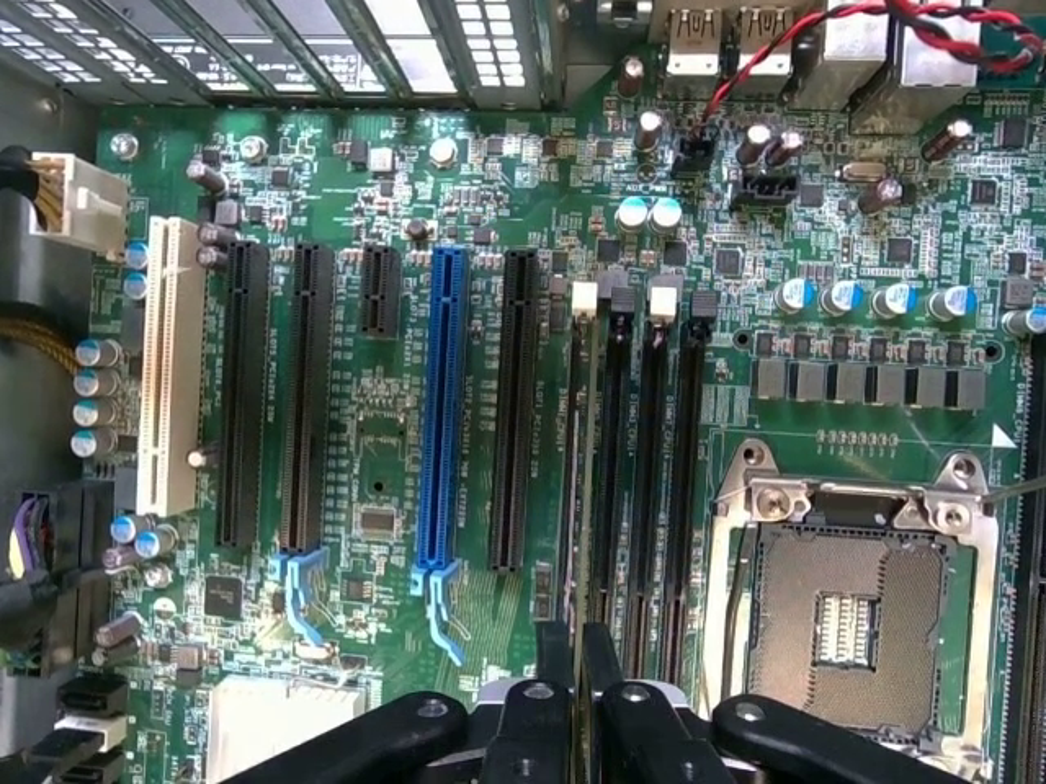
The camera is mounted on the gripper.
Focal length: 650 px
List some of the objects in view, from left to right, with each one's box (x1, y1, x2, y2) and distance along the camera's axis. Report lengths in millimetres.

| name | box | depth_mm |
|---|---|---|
| black cable connector | [13, 728, 105, 784] | 184 |
| white plastic connector | [29, 152, 129, 260] | 181 |
| white plastic connector | [56, 714, 127, 753] | 196 |
| green motherboard | [98, 83, 1046, 784] | 178 |
| white plastic connector | [136, 217, 206, 516] | 185 |
| white plastic connector | [570, 281, 598, 318] | 167 |
| white plastic connector | [649, 286, 678, 325] | 165 |

